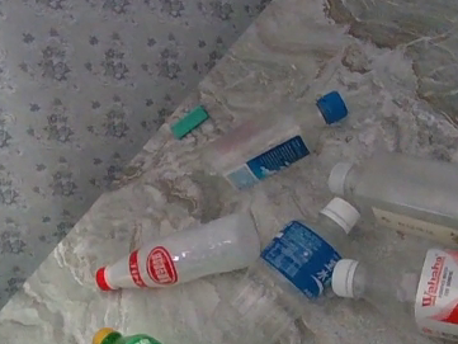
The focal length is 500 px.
Prompt: If the red-and-white-labelled bottle located at (456,296) were slid straight up to the top edge of the photo, would it still be in the right half?
1) yes 2) no
Response: 1

Prompt: If this photo were printed on thin paper and viewed through the back against a light, would the blue-capped bottle located at (278,147) appear to the right or left of the red-capped bottle located at (176,258)?
1) left 2) right
Response: 1

Prompt: If this photo were rotated a full 360 degrees, would the red-and-white-labelled bottle located at (456,296) end up to the right or left of the blue-labelled bottle located at (303,254)?
1) left 2) right
Response: 2

Prompt: Does dragging the blue-labelled bottle located at (303,254) leftward take it away from the middle of the image?
1) no 2) yes
Response: 1

Prompt: If the camera's near clipping plane were pushed steadily outward, which of the red-capped bottle located at (176,258) or the red-and-white-labelled bottle located at (456,296) would get clipped first?
1) the red-capped bottle 2) the red-and-white-labelled bottle
Response: 2

Prompt: A time-of-flight sensor at the camera times light round trips. Which gives the shorter round trip: the red-and-white-labelled bottle located at (456,296) or the red-capped bottle located at (176,258)?
1) the red-and-white-labelled bottle 2) the red-capped bottle
Response: 1

